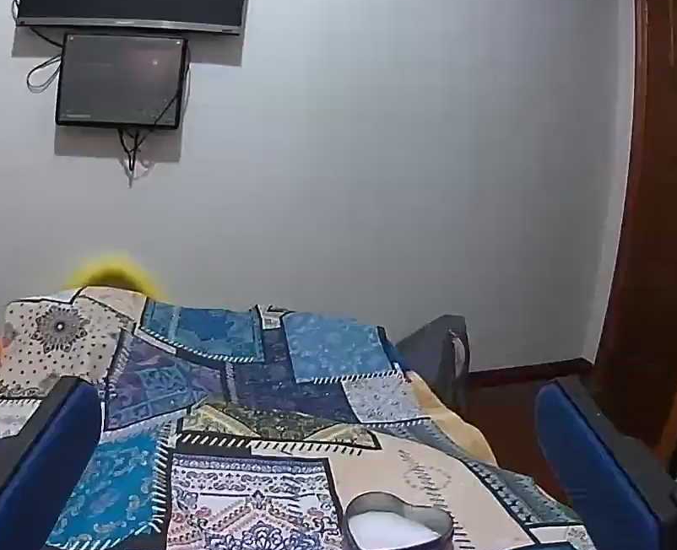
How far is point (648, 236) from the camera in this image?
6.359ft

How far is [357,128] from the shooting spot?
5.622ft

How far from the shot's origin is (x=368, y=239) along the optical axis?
1831mm

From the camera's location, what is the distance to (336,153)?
1.712 meters

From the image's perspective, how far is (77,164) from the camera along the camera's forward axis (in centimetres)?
146.2

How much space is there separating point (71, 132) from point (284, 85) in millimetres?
706

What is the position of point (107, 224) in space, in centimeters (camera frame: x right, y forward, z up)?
(-73.8, 154.2, 15.3)

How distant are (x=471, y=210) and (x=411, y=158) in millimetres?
328

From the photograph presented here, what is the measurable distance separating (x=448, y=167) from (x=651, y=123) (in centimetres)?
98.8

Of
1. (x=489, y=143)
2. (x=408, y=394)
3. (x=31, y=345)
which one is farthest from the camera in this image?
(x=489, y=143)

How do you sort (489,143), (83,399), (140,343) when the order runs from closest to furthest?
(83,399) → (140,343) → (489,143)

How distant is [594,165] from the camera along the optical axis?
82.05 inches

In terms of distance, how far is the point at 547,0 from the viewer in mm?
1816

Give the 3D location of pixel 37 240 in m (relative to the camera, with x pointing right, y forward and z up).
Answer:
(-0.973, 1.479, 0.096)

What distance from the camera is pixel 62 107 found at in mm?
1336

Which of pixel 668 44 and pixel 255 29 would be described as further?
pixel 668 44

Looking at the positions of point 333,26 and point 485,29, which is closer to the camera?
point 333,26

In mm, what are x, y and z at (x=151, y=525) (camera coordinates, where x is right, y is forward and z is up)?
(-159, 395, -222)

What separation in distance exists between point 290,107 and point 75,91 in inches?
27.32

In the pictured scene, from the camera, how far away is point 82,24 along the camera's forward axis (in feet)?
4.244

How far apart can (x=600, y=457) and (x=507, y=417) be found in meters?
2.031

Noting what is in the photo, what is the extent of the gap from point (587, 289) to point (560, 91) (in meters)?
0.922

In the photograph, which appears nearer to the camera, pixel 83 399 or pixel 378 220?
pixel 83 399
